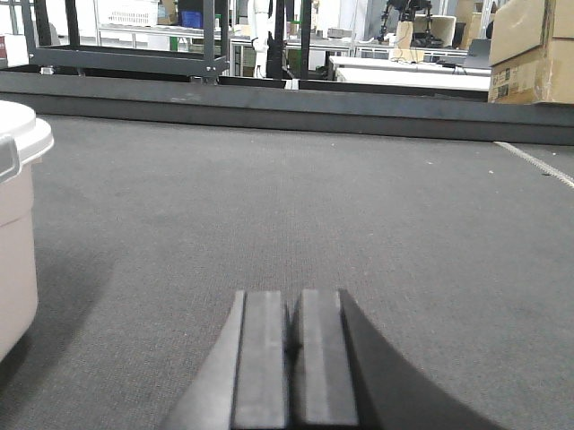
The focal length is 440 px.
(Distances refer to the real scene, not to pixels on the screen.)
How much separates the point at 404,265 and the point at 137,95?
70.4 cm

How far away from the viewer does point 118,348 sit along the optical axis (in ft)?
1.037

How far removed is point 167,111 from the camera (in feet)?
3.069

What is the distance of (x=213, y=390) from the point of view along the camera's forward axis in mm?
78

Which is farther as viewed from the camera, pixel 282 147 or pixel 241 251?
pixel 282 147

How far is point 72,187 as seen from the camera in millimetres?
584

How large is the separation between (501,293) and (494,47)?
2.987ft

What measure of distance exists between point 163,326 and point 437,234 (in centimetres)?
32.7

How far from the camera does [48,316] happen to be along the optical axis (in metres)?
0.340

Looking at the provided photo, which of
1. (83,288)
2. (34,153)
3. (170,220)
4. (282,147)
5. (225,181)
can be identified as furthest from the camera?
(282,147)

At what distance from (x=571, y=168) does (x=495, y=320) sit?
1.688 feet

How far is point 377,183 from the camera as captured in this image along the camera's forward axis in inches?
26.29

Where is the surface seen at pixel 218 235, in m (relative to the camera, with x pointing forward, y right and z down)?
(0.486, -0.073, 0.038)

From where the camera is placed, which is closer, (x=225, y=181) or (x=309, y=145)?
(x=225, y=181)

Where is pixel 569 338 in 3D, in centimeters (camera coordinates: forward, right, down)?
(35.0, 22.2, 10.8)

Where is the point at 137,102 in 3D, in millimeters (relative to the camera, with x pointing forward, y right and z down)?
(933, -309, -205)

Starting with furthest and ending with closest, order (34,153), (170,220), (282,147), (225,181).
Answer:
(282,147) → (225,181) → (170,220) → (34,153)

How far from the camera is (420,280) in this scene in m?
0.420

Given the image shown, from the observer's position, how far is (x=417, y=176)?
0.708 m

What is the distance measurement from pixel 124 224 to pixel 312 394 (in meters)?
0.460

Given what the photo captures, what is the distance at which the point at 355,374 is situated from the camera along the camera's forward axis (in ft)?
0.263

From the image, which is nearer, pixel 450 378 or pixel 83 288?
pixel 450 378

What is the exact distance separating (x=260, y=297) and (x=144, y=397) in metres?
0.216
